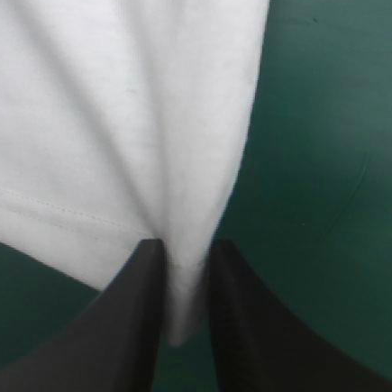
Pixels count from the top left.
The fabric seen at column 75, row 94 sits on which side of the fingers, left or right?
Left
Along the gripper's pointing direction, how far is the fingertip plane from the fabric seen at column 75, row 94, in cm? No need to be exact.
Around 6 centimeters
